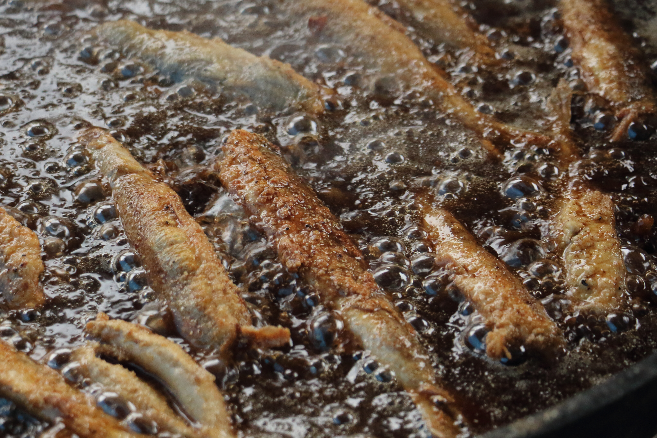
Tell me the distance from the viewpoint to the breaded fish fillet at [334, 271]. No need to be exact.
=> 40 cm.
